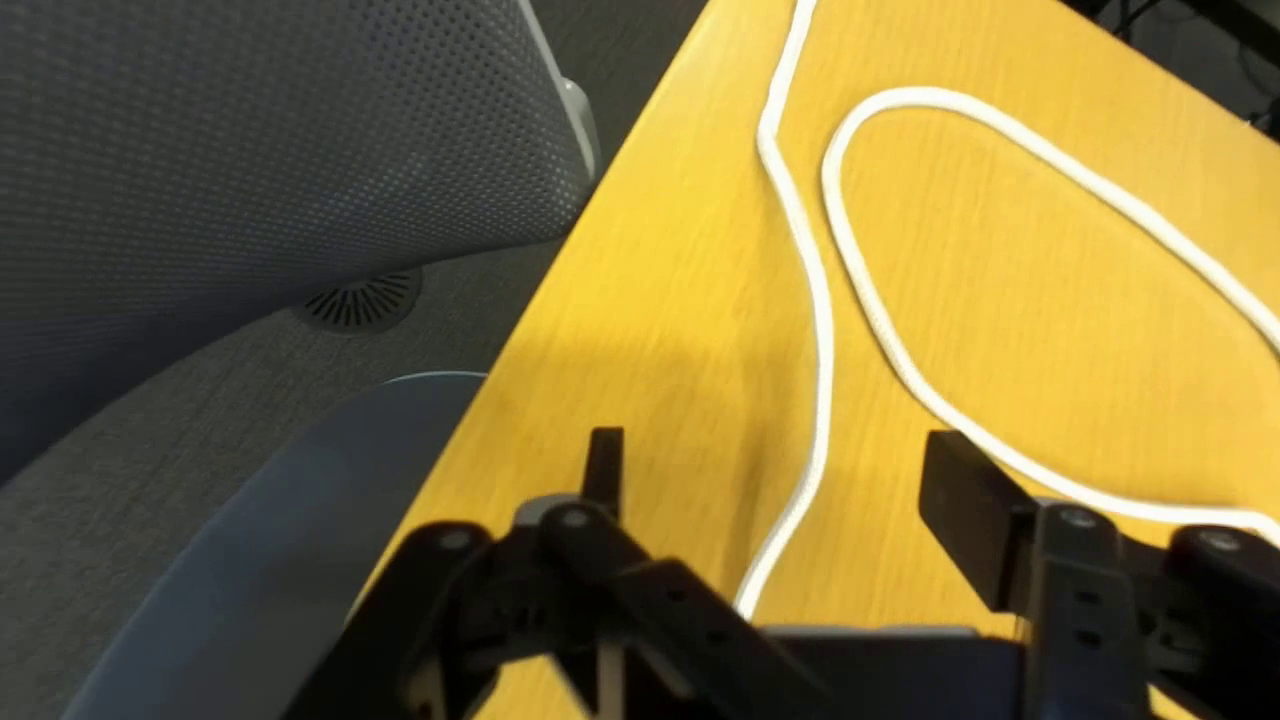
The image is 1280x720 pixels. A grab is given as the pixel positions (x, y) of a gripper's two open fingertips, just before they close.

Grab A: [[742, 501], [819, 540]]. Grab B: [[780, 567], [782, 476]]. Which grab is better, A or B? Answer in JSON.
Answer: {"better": "A", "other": "slips"}

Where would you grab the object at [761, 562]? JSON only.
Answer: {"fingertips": [[742, 476], [837, 535]]}

